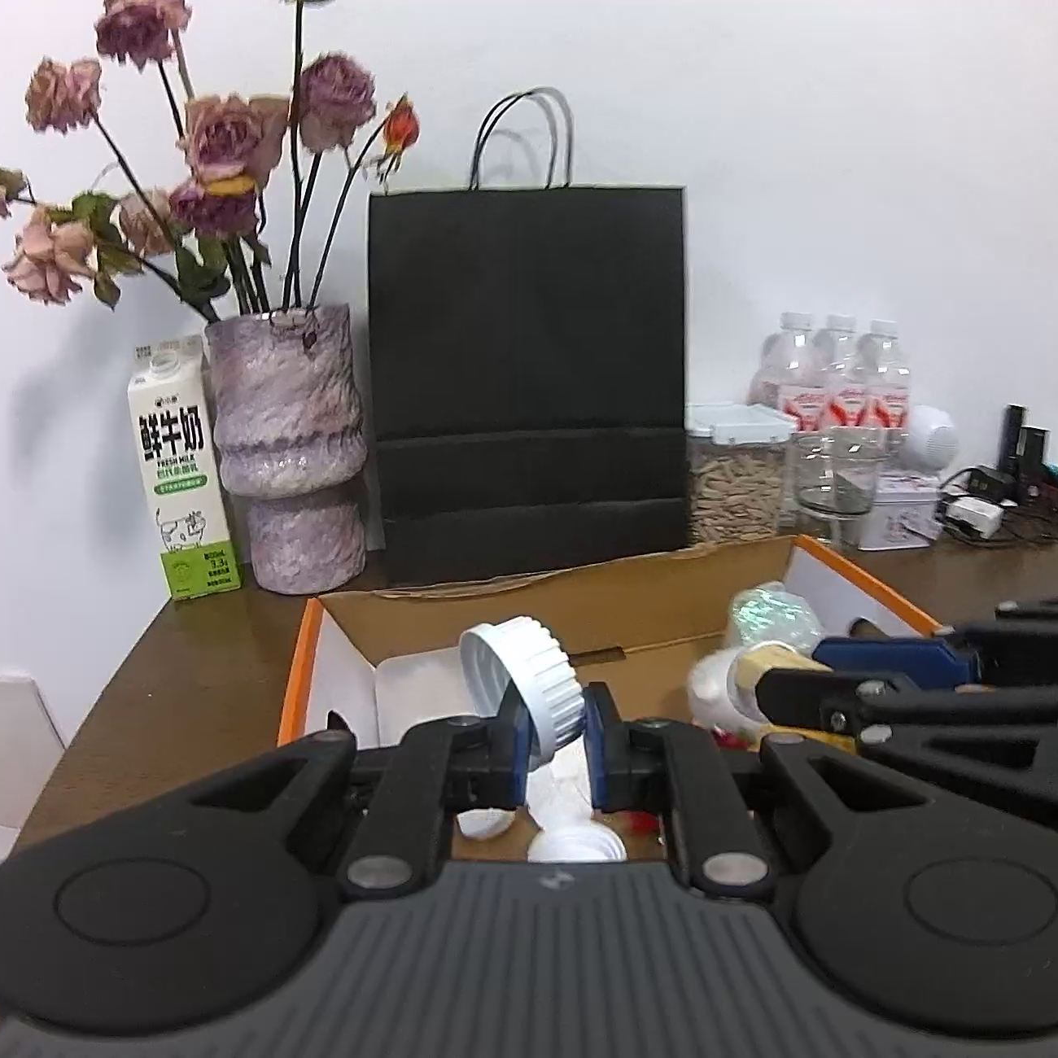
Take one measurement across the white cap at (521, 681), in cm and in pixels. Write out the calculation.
Real size ≈ 3.6 cm
Opposite edges: (479, 624), (566, 742)
Size in the image = √((566 − 479)² + (742 − 624)²) = 147 px
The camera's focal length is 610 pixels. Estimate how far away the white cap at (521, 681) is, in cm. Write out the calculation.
Depth = focal length × real size ÷ size in the image = 610 × 3.6 ÷ 147 = 14.9 cm
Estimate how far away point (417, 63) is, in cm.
43.5
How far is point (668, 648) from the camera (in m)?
0.412
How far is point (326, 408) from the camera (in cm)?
45.1
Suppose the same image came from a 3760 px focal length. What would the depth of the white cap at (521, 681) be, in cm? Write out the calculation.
Depth = focal length × real size ÷ size in the image = 3760 × 3.6 ÷ 147 = 92.1 cm
